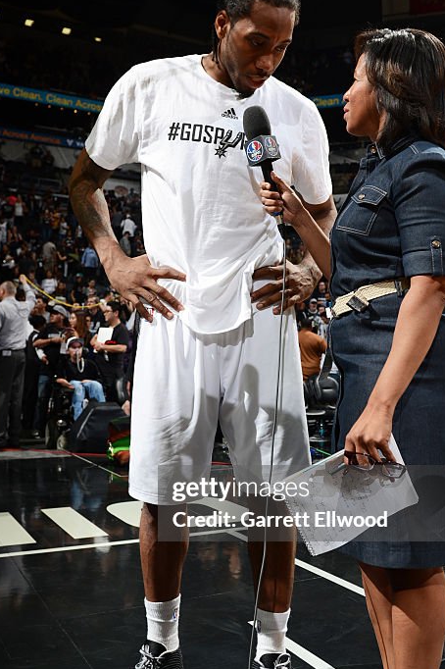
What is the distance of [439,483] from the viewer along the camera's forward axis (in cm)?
150

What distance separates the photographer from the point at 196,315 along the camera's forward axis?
188cm

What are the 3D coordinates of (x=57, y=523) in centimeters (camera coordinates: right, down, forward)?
(-96, 110, 406)

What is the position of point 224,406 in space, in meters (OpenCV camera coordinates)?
(0.01, 0.20, 1.94)

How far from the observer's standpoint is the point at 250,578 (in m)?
3.07

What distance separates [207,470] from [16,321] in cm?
549

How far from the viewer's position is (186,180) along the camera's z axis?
1.91 metres

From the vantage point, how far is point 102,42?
25.2 metres

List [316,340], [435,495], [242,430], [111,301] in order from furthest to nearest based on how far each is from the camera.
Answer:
[111,301], [316,340], [242,430], [435,495]

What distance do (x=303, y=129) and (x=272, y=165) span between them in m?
0.24

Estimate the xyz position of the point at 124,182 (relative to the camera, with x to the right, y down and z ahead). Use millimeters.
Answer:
(-3215, -4998, 23045)

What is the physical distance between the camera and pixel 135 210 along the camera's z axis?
20.7 metres

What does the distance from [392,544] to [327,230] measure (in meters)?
1.01

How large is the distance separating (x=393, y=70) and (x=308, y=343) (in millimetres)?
5100

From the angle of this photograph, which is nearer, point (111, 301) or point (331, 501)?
point (331, 501)

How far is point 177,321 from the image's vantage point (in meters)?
1.90

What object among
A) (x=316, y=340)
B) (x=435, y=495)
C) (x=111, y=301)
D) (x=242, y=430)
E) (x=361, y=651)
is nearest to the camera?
(x=435, y=495)

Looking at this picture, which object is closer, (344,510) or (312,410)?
(344,510)

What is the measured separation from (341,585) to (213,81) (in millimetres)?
2115

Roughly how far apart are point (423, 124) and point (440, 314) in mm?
419

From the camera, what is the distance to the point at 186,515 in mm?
1998

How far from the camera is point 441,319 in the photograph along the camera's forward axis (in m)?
1.53

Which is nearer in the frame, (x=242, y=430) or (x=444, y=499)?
(x=444, y=499)
